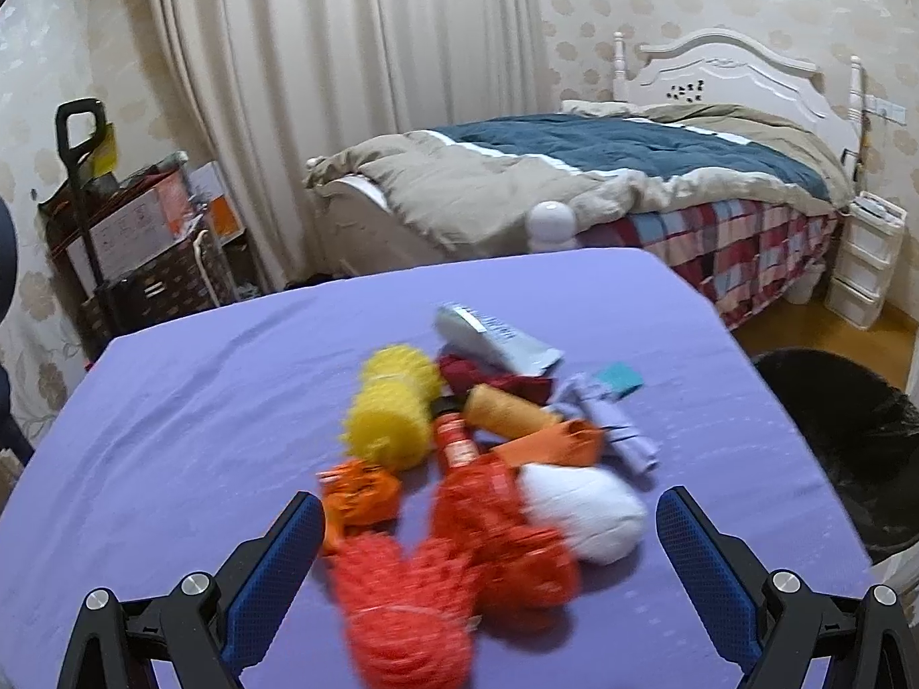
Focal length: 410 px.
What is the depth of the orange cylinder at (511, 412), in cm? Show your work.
Physical size ≈ 2.3 cm
Edges: (502, 437), (518, 397)
Size in the image = √((518 − 502)² + (437 − 397)²) = 43 px
Distance from the camera = focal length × physical size ÷ size in the image = 410 × 2.3 ÷ 43 = 21.9 cm
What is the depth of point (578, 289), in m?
0.37
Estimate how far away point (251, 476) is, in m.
0.24
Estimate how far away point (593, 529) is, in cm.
16.1
